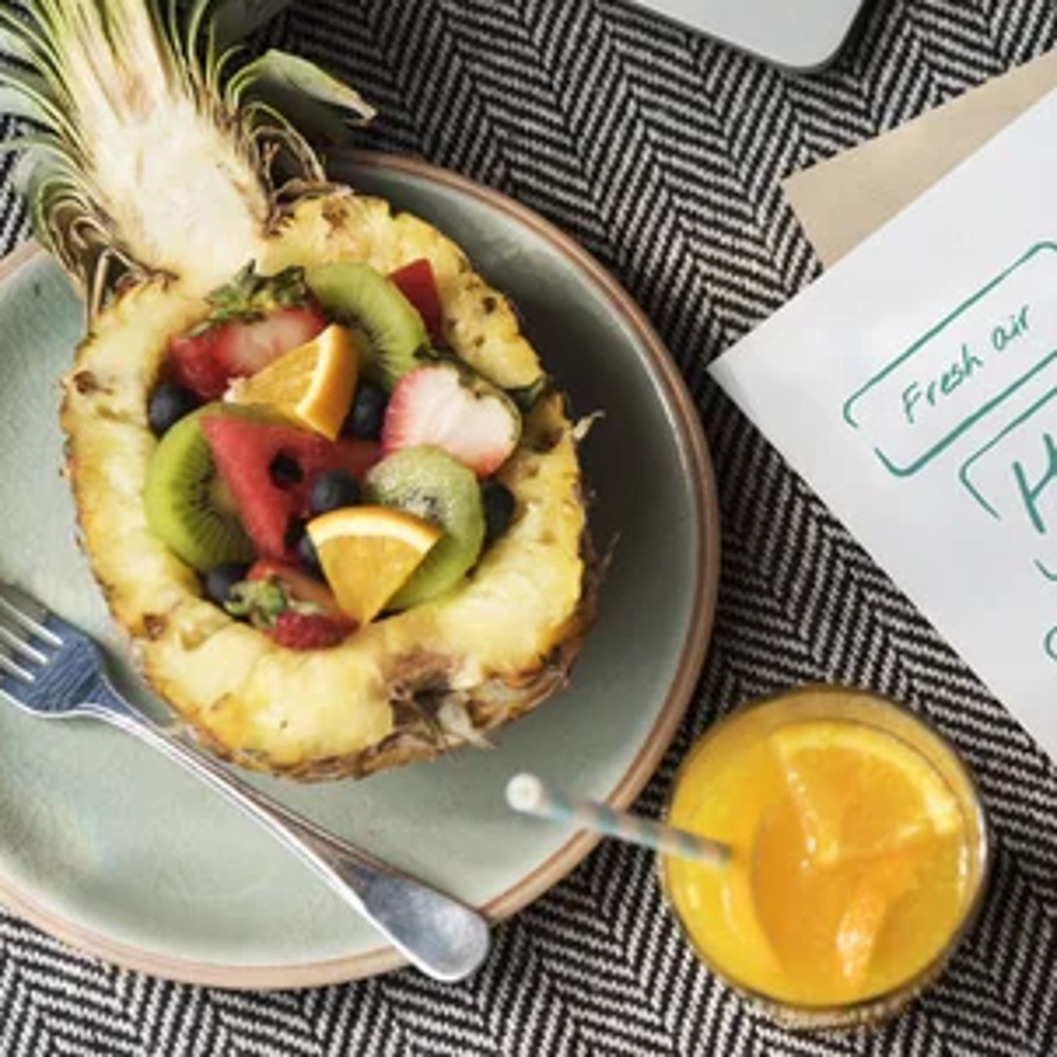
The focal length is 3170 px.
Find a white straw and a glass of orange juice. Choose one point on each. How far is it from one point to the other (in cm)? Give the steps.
White straw: pixel (610, 824), depth: about 82.2 cm
Glass of orange juice: pixel (827, 855), depth: about 86.6 cm
Offset across the image: about 5.6 cm
Depth offset = 86.6 - 82.2 = 4.4 cm
Distance = sqrt(offset across the image^2 + depth offset^2) = sqrt(5.6^2 + 4.4^2) = 7.1 cm
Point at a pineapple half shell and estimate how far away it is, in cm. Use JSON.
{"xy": [390, 656], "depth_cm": 81.5}
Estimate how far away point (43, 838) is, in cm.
87.3
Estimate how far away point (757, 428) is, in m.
0.921
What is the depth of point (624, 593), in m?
0.885
